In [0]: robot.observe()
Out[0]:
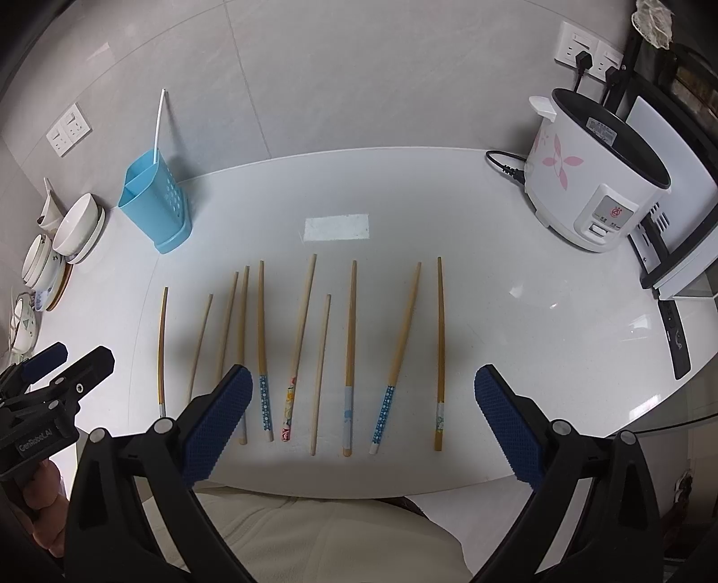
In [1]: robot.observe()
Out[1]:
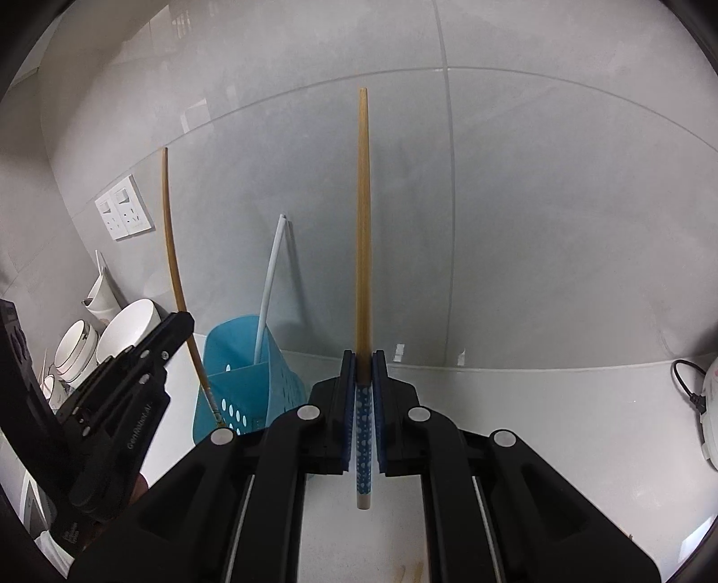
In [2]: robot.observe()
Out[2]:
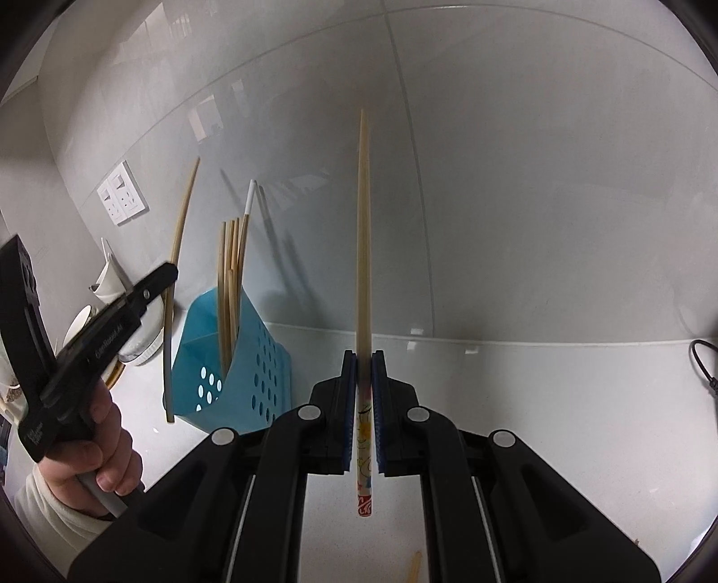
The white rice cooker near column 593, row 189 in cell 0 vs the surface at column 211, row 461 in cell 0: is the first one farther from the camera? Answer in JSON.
{"estimate": true}

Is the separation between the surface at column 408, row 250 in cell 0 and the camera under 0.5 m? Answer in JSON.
{"estimate": true}

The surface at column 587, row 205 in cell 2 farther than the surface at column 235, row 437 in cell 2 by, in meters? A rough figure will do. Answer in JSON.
{"estimate_m": 0.09}

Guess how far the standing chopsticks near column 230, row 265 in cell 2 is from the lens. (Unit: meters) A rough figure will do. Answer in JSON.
{"estimate_m": 0.22}

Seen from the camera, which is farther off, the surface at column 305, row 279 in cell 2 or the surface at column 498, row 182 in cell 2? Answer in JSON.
{"estimate": "surface at column 305, row 279 in cell 2"}

